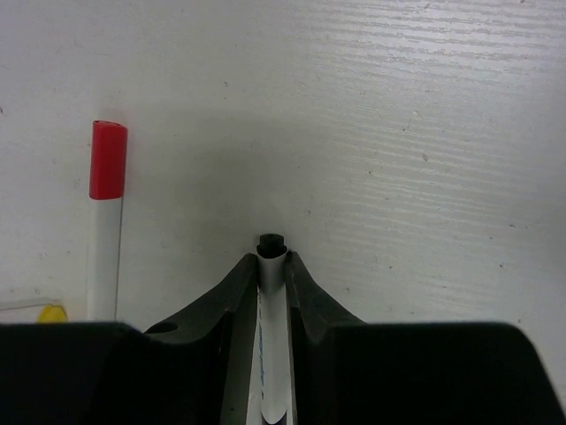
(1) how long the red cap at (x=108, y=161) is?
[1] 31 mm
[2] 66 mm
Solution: 1
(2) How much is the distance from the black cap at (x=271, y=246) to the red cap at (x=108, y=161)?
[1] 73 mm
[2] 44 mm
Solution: 1
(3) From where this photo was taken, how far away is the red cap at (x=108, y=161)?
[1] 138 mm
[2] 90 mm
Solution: 1
